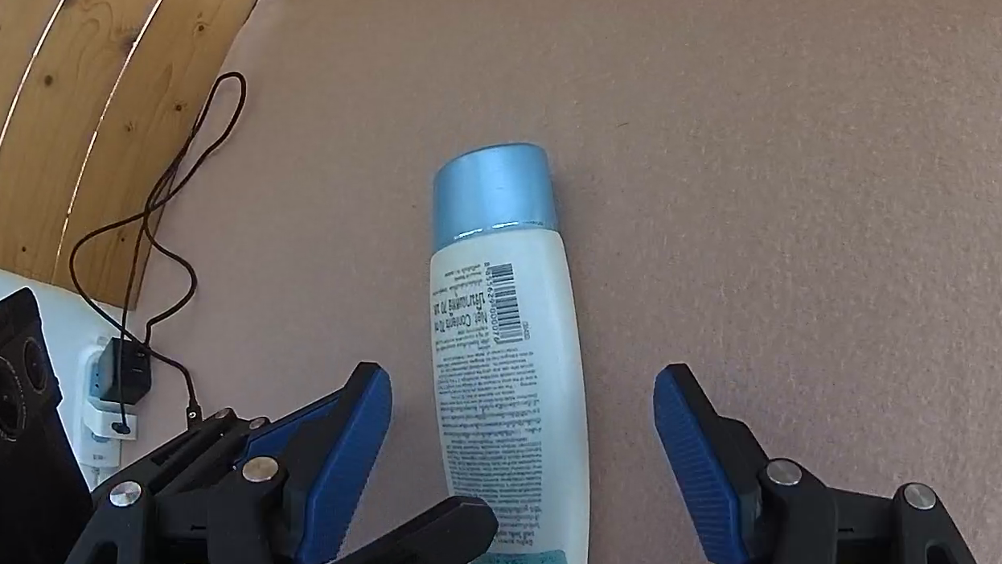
true length of the pale blue cap: 39 millimetres.
the pink felt-covered table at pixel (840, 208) range from camera: 120 millimetres.
the white bottle depth value: 129 millimetres.
